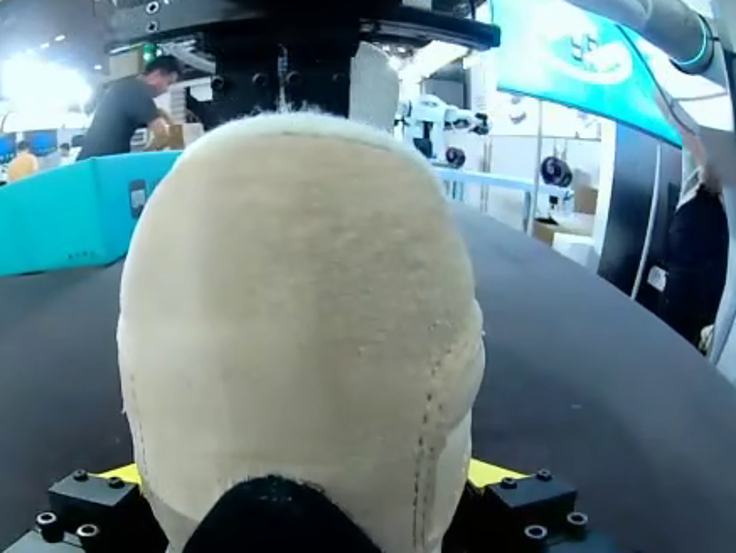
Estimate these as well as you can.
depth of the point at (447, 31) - 9.9 cm
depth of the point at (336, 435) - 5.1 cm
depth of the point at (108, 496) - 4.9 cm
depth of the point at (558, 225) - 186.4 cm
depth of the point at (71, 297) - 26.8 cm
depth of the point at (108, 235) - 35.8 cm
